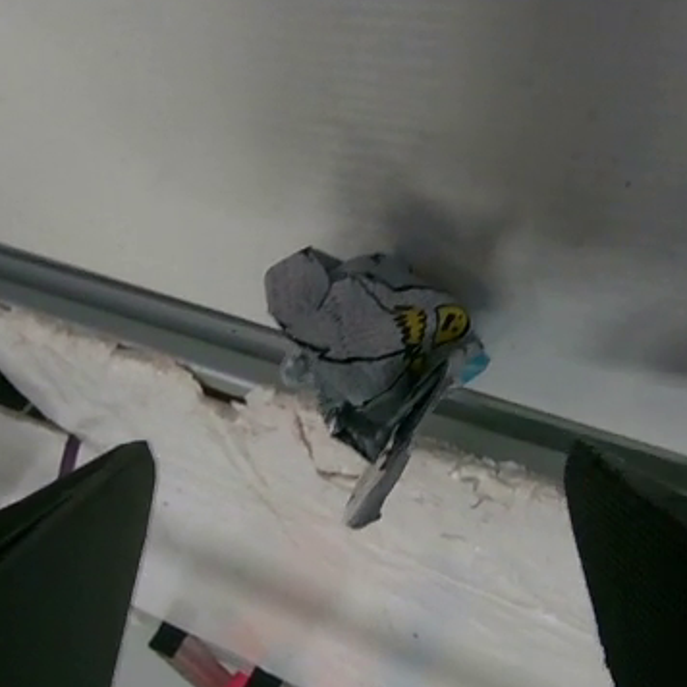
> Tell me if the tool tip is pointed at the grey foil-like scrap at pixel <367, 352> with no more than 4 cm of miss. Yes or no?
yes
